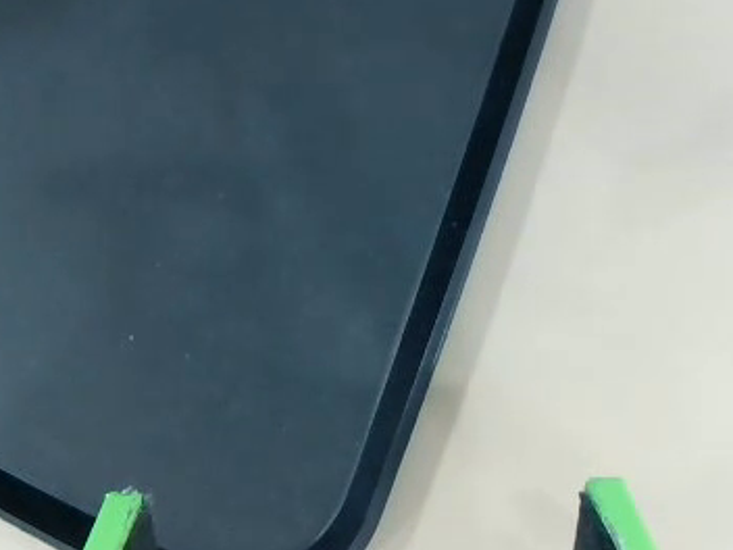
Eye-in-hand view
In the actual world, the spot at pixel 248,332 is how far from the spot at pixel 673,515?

That's roughly 6.4 inches.

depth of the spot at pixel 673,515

Around 9.4 inches.

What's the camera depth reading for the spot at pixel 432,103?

It's roughly 10.1 inches from the lens.

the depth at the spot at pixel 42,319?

Roughly 10.6 inches.

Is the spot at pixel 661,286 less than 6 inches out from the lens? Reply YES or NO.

NO

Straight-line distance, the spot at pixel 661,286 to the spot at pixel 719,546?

Best guess: 3.8 inches.

